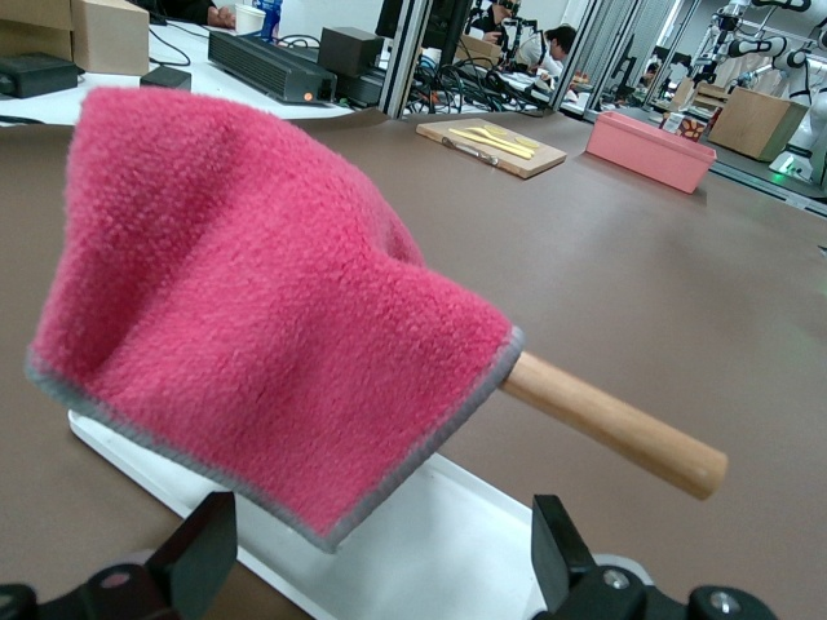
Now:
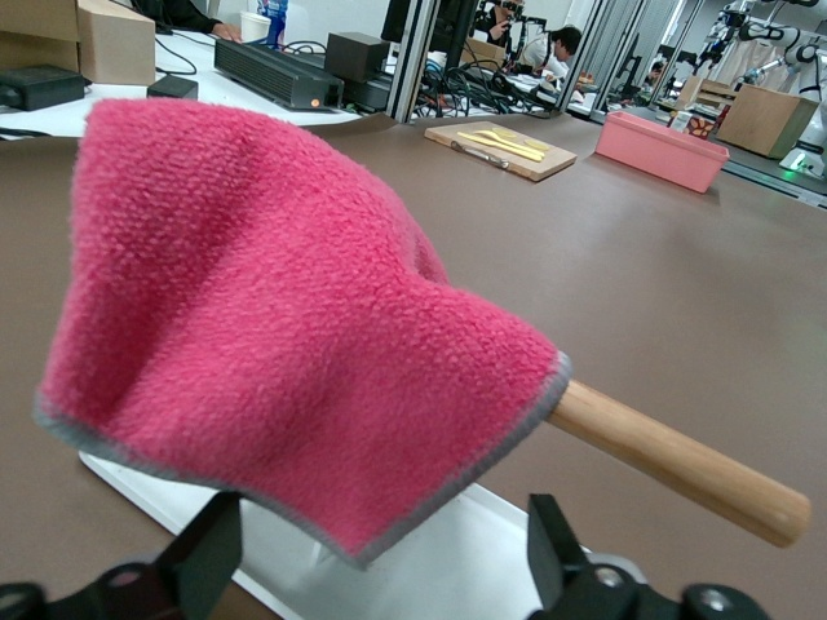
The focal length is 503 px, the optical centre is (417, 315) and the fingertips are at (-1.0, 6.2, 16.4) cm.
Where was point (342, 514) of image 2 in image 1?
[312, 493]
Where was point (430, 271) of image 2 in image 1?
[406, 256]
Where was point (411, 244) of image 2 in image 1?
[382, 228]
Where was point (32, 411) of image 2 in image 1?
[24, 367]
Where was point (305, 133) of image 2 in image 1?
[285, 124]
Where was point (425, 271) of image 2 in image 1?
[401, 256]
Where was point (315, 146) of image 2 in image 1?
[293, 136]
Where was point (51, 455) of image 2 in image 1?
[42, 426]
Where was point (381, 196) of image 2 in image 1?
[354, 183]
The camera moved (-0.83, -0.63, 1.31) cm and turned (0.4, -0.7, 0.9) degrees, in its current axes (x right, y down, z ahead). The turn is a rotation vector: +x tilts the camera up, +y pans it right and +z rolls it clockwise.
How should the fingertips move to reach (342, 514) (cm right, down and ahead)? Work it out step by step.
In image 1: (312, 493)
Lens distortion: small
Without the rotation = (312, 493) rotated by (-0.4, 0.7, -0.9) degrees = (321, 498)
Shift in x = 321 - 342 = -21 px
Pixels from centre = 321 - 417 = -96 px
Depth = (focal length * move right - pixels from centre * move ahead) / shift = (503 * (-0.83) - (-96) * 1.31) / (-21) = (-417.49 - (-125.76)) / (-21) = -291.73 / (-21) = 13.9 cm
Right of the camera = (x - centre x) * depth / focal length = (342 - 417) * 13.9 / 503 = -2.1 cm
Down from the camera = (y - centre y) * depth / focal length = (514 - 315) * 13.9 / 503 = 5.5 cm
From the fingertips = (right, down, depth) - fingertips = (-2.1, 5.5, 13.9) - (-1.0, 6.2, 16.4) = (-1.1, -0.7, -2.5) cm
Would the fingertips close on that exact spot? yes
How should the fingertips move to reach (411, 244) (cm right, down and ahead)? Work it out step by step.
In image 1: (382, 228)
Lens distortion: small
Without the rotation = (382, 228) rotated by (-0.4, 0.7, -0.9) degrees = (387, 232)
Shift in x = 387 - 411 = -24 px
Pixels from centre = 387 - 417 = -30 px
Depth = (focal length * move right - pixels from centre * move ahead) / shift = (503 * (-0.83) - (-30) * 1.31) / (-24) = (-417.49 - (-39.3)) / (-24) = -378.19 / (-24) = 15.8 cm
Right of the camera = (x - centre x) * depth / focal length = (411 - 417) * 15.8 / 503 = -0.2 cm
Down from the camera = (y - centre y) * depth / focal length = (244 - 315) * 15.8 / 503 = -2.2 cm
From the fingertips = (right, down, depth) - fingertips = (-0.2, -2.2, 15.8) - (-1.0, 6.2, 16.4) = (0.8, -8.4, -0.6) cm
Would the fingertips close on that exact spot? no
